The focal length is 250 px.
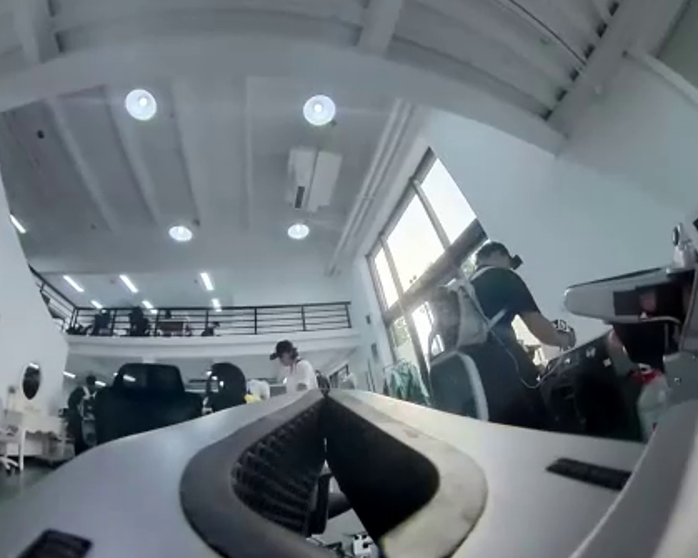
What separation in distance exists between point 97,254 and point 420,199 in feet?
28.958

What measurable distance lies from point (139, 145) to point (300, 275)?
559.1cm

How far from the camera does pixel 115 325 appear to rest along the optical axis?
5.543 metres

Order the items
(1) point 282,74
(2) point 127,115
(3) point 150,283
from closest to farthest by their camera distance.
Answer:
(1) point 282,74, (2) point 127,115, (3) point 150,283

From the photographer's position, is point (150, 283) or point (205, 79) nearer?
point (205, 79)

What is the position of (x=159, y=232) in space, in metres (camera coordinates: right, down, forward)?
(-5.685, -1.379, 6.311)

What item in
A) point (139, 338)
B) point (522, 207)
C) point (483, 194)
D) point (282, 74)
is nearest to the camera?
point (282, 74)

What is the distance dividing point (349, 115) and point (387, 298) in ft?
14.210

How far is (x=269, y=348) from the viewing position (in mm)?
6201

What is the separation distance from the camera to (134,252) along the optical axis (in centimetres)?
588.8

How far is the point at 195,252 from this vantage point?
664.9cm

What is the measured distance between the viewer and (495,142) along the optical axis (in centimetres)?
270.3

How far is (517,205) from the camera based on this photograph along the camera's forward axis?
2.566 m

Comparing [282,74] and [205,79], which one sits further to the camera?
[205,79]

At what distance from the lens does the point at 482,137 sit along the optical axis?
113.01 inches

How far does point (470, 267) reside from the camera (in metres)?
3.761

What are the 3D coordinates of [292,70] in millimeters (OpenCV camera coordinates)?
(-282, -1128, 1100)

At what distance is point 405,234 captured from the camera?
18.116 feet

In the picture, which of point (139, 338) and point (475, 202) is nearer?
point (475, 202)

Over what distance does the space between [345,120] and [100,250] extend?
7735 mm

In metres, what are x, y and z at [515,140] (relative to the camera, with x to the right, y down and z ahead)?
(1.945, -1.548, 2.439)

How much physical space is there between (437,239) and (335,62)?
378.7 cm

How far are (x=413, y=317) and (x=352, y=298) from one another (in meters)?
2.638
